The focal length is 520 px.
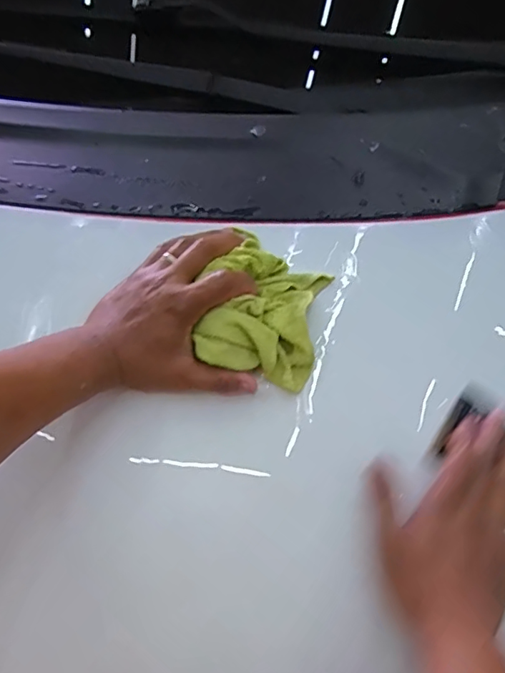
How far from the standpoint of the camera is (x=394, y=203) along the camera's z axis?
0.514 m

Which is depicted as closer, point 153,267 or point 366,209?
point 153,267

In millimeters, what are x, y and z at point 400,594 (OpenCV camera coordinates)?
(108, 188, 378)

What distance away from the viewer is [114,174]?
0.557 m

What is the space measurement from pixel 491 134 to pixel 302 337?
31.1 centimetres

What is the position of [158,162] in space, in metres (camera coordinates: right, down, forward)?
(-0.100, -0.184, 0.561)

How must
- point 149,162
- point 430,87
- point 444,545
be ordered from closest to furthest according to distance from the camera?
point 444,545
point 149,162
point 430,87

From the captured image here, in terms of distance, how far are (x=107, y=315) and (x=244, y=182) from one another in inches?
8.04

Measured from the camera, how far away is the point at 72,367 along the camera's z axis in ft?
1.315

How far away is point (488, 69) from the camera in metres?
0.617

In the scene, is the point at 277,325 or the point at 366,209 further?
the point at 366,209

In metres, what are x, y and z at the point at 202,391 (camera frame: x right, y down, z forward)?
(-0.042, 0.046, 0.439)

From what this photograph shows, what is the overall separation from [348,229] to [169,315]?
202mm

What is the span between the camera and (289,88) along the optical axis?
64.3 cm

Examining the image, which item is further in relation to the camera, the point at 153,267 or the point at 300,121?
the point at 300,121

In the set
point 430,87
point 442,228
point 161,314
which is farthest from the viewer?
point 430,87

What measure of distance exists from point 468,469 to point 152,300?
0.291 m

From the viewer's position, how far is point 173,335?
0.429 m

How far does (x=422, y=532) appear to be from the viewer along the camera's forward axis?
390 mm

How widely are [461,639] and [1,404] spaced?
338 millimetres

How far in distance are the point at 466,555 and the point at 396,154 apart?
0.380 metres

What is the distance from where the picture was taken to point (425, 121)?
55.1 centimetres

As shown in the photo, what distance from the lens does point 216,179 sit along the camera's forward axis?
548 millimetres
